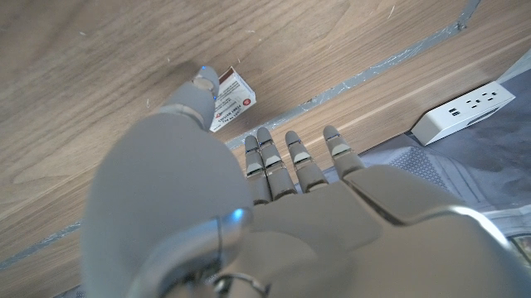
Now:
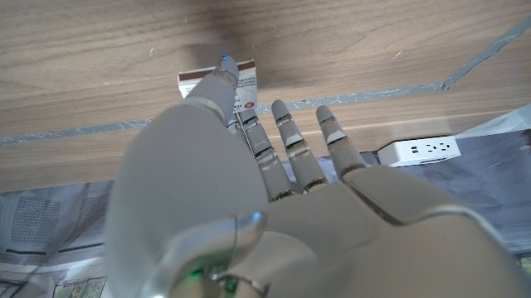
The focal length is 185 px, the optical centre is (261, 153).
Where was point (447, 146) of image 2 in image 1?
[493, 94]
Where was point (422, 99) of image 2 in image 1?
[439, 51]
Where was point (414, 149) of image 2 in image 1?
[453, 111]
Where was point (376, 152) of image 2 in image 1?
[409, 132]
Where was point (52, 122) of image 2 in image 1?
[84, 206]
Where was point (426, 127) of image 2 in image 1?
[456, 83]
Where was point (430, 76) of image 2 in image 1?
[438, 21]
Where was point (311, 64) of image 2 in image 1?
[303, 58]
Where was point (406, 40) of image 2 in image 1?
out of view
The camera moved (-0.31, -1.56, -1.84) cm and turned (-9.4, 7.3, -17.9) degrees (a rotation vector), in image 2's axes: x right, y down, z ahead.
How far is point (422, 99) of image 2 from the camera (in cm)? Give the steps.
Same point in image 1: (439, 51)
Lens distortion: small, but non-square pixels can throw off triangulation
Estimated depth ≈ 26.3 cm
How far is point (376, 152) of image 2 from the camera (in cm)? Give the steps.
Same point in image 1: (409, 132)
Lens distortion: small
Corrected for the turn = (409, 132) rotated by (9.4, -7.3, 17.9) degrees = (379, 144)
Parallax in y = 144 − 152 = -8 px, too small to triangulate
Estimated depth ≈ 48.9 cm
